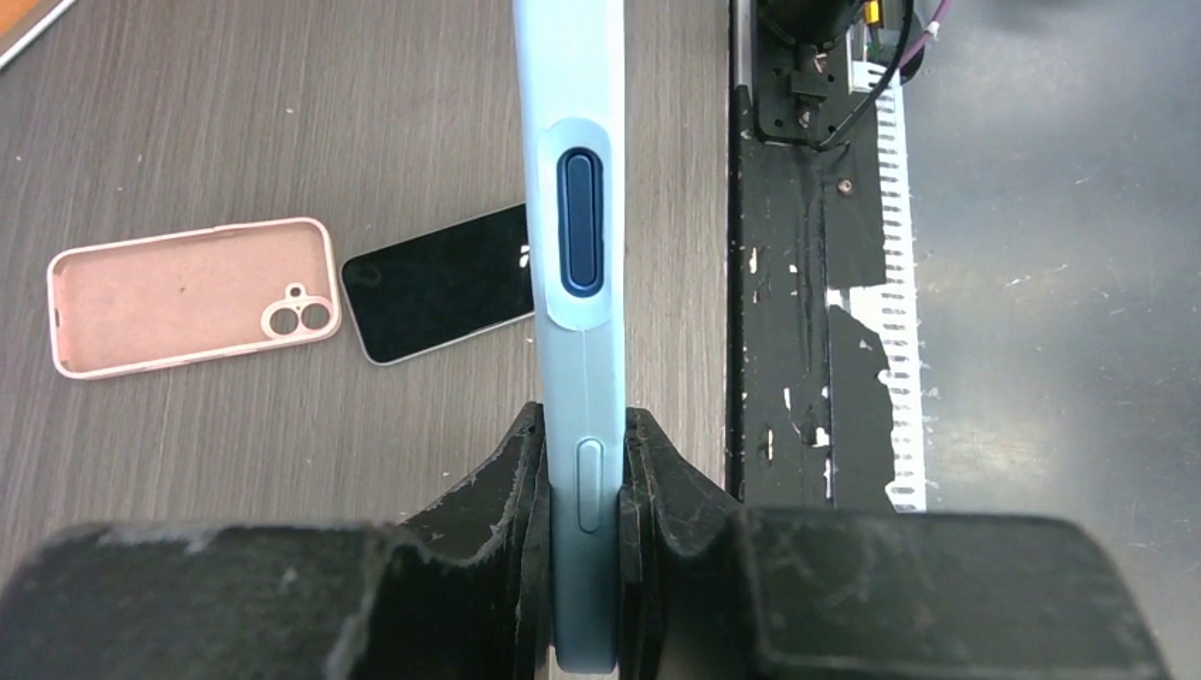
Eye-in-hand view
1. From this photo, how wide is the phone case at (210, 293), in millimeters? Tell me briefly.
Roughly 78 mm.
2. Say the depth of the phone case at (210, 293). Report lengths in millimeters. Tell me briefly.
Maybe 359 mm.
